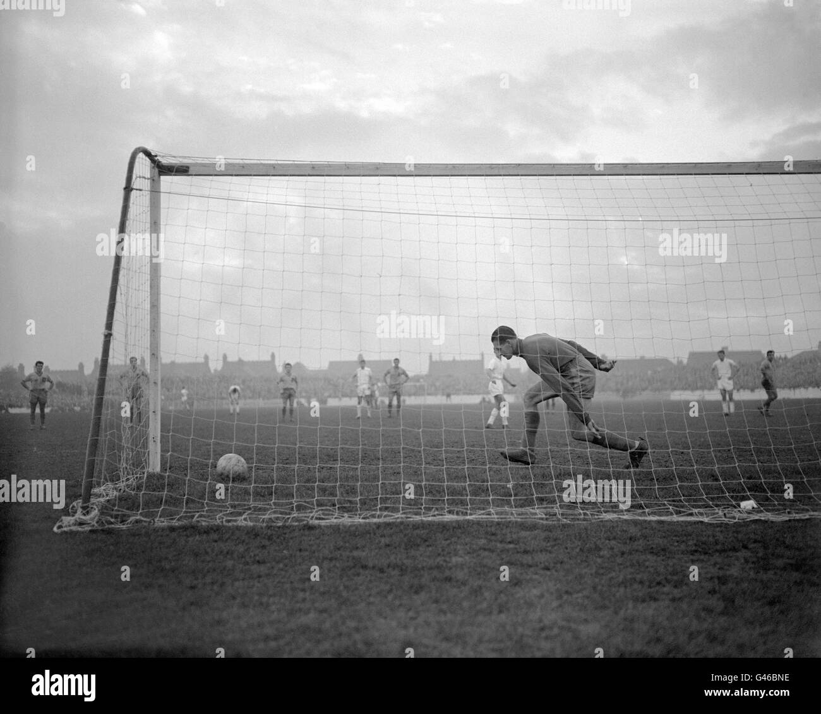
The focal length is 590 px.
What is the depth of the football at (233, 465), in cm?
646.5
